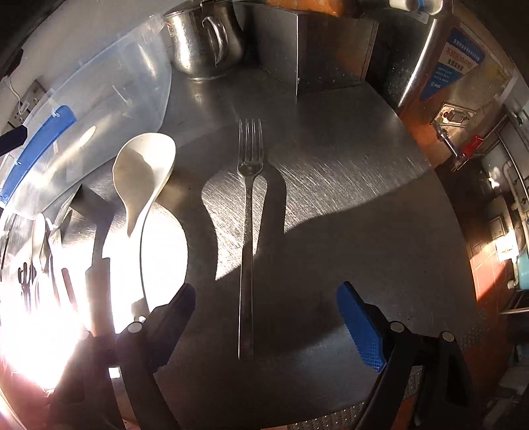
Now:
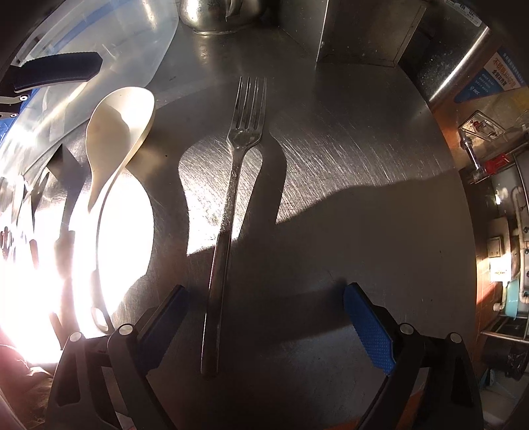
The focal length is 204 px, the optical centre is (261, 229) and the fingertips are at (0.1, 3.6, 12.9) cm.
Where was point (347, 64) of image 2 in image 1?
[322, 92]
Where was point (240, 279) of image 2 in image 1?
[264, 277]
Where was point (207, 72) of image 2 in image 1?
[208, 116]
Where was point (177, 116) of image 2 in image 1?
[193, 155]
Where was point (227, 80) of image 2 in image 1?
[227, 121]
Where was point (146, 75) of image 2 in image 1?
[156, 120]
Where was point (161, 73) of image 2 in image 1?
[168, 119]
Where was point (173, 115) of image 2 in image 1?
[189, 155]
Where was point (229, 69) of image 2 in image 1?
[226, 111]
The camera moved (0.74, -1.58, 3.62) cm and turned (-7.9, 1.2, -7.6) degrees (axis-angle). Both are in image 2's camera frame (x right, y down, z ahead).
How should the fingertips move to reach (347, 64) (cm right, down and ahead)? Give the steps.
Match in image 1: (322, 92)
Lens distortion: too large to triangulate
Estimated depth ≈ 13.9 cm
Right of the camera ≈ 8.7 cm
Down from the camera ≈ -16.5 cm
From the fingertips = (right, down, depth) − fingertips = (8.7, -16.5, 13.9) − (0.1, 3.6, 12.9) = (8.6, -20.1, 1.0) cm
Would closing now pinch that exact spot? no
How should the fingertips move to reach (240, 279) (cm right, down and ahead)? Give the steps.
Match in image 1: (264, 277)
Lens distortion: small
With the camera's turn undone = (264, 277) rotated by (7.9, -1.2, 7.6) degrees = (255, 248)
Parallax in y = 248 − 279 = -31 px
Pixels from centre = 248 − 229 = 19 px
Depth = (focal length × move down − pixels from centre × move ahead) / parallax = (204 × (-1.58) − 19 × 3.62) / (-31) = (-322.32 − 68.78) / (-31) = -391.1 / (-31) = 12.6 cm
Right of the camera = (x − centre x) × depth / focal length = (240 − 261) × 12.6 / 204 = -1.3 cm
Down from the camera = (y − centre y) × depth / focal length = (279 − 229) × 12.6 / 204 = 3.1 cm
From the fingertips = (right, down, depth) − fingertips = (-1.3, 3.1, 12.6) − (0.1, 3.6, 12.9) = (-1.4, -0.5, -0.3) cm
Would closing now pinch that exact spot? yes
